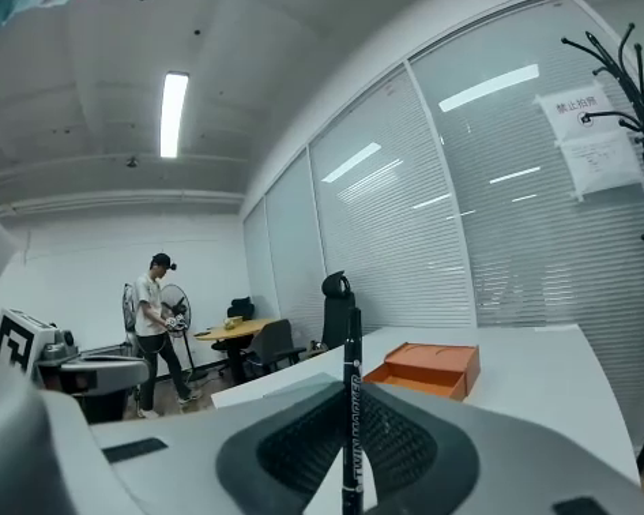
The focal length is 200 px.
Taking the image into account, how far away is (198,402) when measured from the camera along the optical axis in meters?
1.881

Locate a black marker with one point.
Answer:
(353,431)

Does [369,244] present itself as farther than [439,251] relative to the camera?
Yes

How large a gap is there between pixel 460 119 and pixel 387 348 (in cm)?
119.6

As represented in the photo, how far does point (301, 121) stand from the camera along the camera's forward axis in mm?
2003

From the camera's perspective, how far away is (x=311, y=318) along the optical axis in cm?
199.9

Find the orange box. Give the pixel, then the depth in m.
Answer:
[429, 369], 0.436 m

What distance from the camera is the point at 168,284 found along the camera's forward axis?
3023 millimetres

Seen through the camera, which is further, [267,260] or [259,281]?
[259,281]

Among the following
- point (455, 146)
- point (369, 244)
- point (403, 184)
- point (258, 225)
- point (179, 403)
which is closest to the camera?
point (455, 146)

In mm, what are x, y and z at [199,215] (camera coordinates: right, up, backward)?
(-2187, 764, -3472)

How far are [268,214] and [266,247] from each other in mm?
446

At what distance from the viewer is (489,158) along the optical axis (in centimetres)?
72.6

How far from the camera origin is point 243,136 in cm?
323.0

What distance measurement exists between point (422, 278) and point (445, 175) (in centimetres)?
56.2

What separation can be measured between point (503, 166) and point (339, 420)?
1.103 m

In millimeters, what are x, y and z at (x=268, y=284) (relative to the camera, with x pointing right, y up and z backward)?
(-743, -362, -2838)

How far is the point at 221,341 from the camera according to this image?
277.2 centimetres

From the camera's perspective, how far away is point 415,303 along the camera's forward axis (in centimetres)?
107.3
